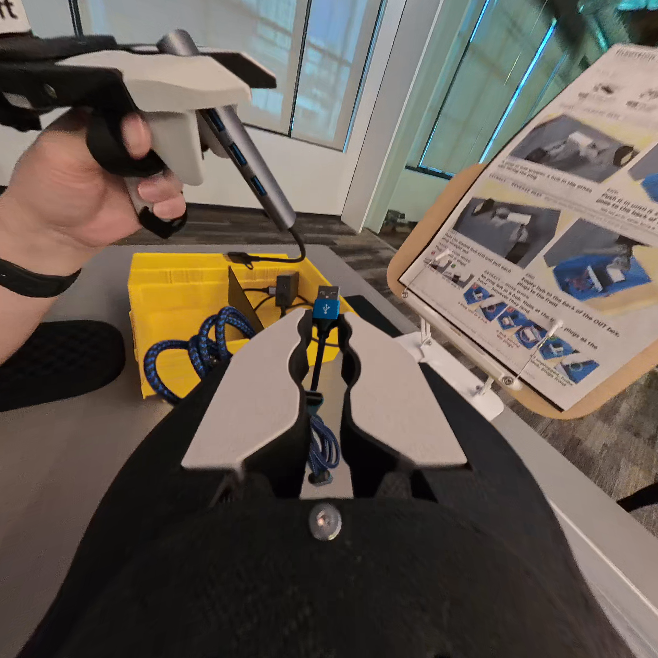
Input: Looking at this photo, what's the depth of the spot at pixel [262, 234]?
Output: 2.61 m
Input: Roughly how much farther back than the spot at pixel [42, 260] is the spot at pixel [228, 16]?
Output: 1.81 m
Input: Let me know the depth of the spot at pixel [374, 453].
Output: 0.07 m
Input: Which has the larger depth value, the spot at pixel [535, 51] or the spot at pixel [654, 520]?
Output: the spot at pixel [535, 51]
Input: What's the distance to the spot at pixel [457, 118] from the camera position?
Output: 3.84 m
